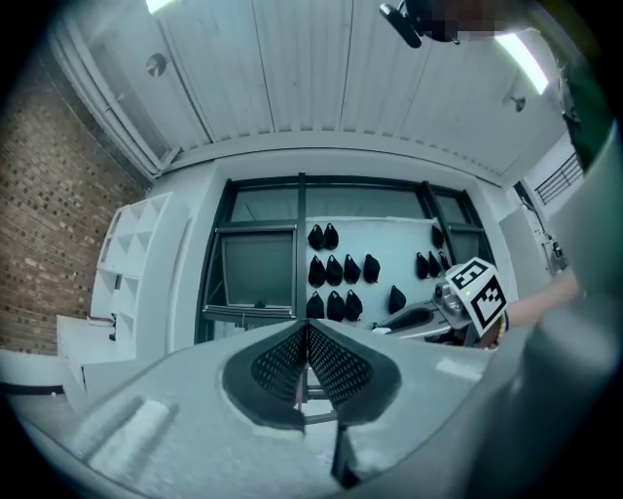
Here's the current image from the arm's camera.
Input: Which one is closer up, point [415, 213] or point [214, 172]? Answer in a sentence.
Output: Weighing point [415, 213] against point [214, 172] for camera distance, the nearer is point [214, 172].
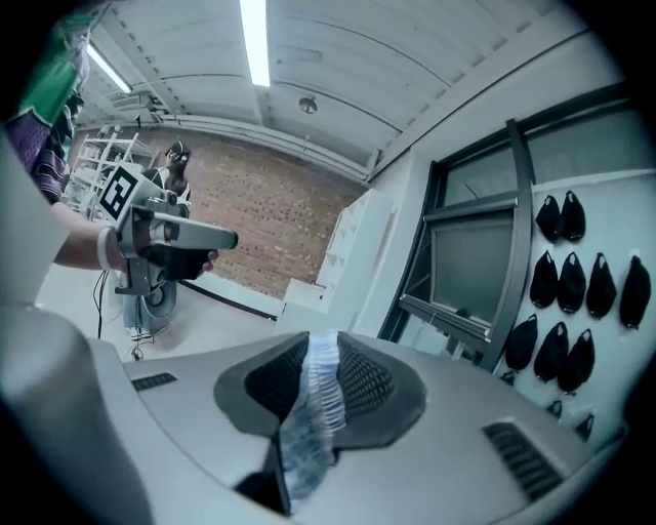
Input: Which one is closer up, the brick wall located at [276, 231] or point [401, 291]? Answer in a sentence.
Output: Weighing the brick wall located at [276, 231] against point [401, 291] for camera distance, the nearer is point [401, 291].
